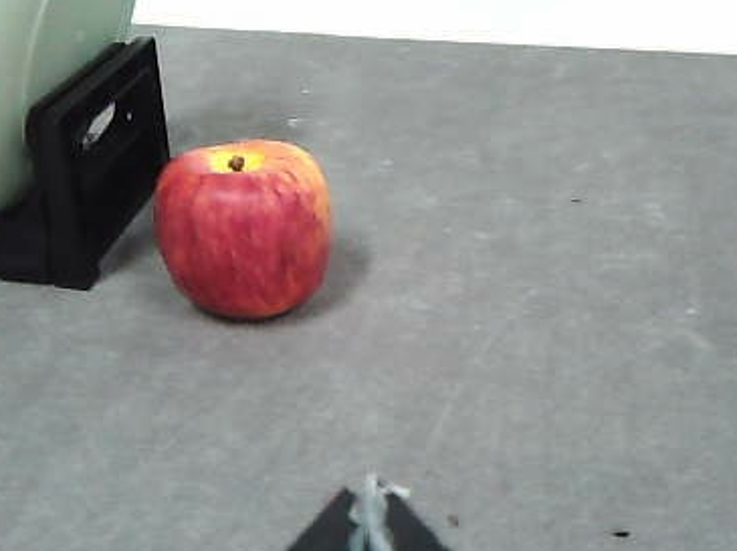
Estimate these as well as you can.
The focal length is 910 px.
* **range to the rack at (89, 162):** 39.7 cm
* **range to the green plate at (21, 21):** 33.2 cm
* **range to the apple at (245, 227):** 34.5 cm
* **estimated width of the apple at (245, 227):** 6.8 cm
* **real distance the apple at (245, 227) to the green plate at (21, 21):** 10.9 cm
